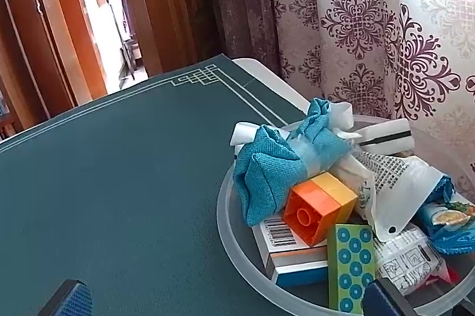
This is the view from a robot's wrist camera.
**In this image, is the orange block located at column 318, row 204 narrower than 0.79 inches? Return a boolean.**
False

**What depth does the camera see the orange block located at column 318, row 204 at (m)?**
0.210

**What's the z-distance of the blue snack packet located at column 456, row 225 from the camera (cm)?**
18.7

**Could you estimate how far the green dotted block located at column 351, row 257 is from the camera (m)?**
0.200

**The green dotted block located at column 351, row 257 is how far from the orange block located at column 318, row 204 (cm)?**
4.1

